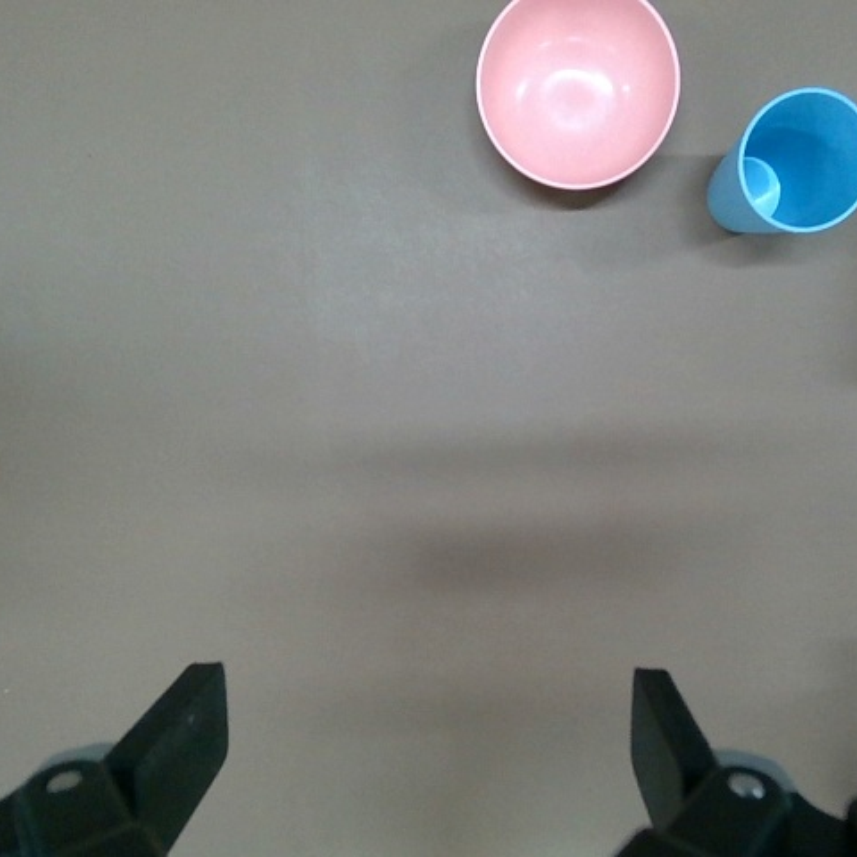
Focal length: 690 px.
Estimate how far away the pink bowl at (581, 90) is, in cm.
46.0
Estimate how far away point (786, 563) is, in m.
0.556
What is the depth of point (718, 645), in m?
0.566
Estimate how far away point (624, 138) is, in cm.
48.6
